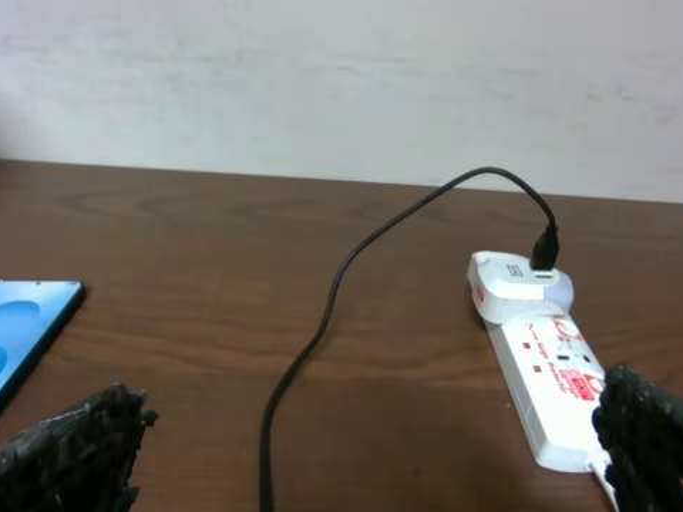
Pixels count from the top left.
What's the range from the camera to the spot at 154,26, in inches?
21 in

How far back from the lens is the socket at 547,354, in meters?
0.31 m

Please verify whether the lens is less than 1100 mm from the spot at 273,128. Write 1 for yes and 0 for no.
1

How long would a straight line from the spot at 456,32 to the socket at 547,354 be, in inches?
16 in

